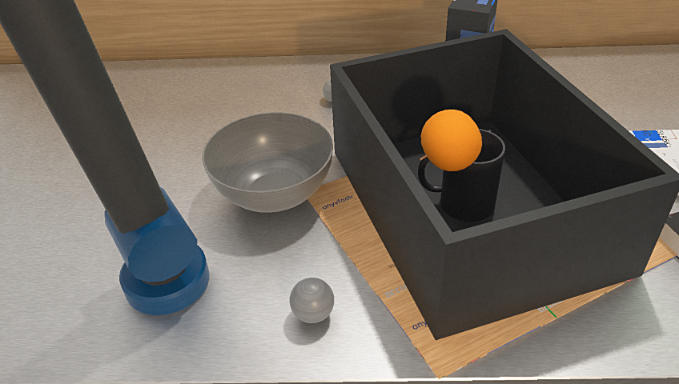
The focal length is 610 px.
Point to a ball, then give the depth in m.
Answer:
[311,300], 0.744 m

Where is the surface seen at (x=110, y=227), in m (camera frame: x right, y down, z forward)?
(-0.287, 0.045, 0.766)

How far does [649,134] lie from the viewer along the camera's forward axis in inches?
39.29

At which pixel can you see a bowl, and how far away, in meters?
(268, 160), 1.007 meters

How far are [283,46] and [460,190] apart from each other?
61.3 cm

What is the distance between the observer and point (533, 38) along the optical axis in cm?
129.1

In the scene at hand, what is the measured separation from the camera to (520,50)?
3.087ft

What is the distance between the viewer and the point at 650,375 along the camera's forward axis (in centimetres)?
70.7

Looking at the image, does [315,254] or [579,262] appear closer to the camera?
[579,262]

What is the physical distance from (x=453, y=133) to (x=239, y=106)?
1.731 feet

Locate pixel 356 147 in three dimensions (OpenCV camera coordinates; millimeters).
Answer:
(25, -65, 891)

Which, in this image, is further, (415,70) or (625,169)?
(415,70)

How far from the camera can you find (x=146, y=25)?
1.28m

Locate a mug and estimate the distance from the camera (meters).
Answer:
[471,182], 0.849 meters

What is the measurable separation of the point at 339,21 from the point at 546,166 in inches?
21.78

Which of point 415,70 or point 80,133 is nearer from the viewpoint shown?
point 80,133

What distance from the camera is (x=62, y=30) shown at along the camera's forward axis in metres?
0.55

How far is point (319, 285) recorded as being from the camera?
2.482ft

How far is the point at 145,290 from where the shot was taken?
30.92 inches

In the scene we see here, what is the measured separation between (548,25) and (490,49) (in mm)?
361
